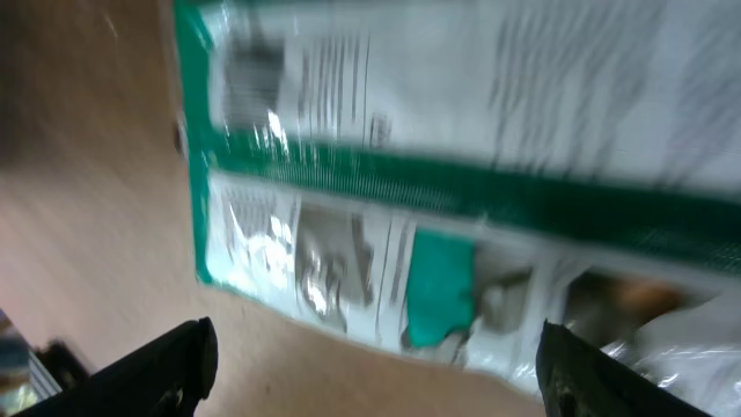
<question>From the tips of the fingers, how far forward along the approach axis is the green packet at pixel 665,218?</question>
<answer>14 millimetres.</answer>
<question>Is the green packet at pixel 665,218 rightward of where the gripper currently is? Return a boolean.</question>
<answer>True</answer>
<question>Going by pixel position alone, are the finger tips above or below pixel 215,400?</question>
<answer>Above.</answer>
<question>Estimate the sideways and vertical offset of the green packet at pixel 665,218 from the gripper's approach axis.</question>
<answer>Right 76 millimetres, up 29 millimetres.</answer>
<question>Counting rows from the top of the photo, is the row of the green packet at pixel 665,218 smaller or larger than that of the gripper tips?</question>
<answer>Smaller.</answer>
